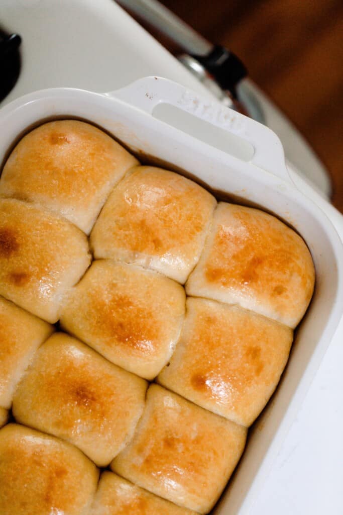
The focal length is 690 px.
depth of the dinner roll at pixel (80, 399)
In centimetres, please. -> 41.4
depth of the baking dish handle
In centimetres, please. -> 43.5
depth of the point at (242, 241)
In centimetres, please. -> 44.3
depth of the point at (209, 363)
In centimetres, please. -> 42.4
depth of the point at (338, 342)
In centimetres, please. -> 48.8
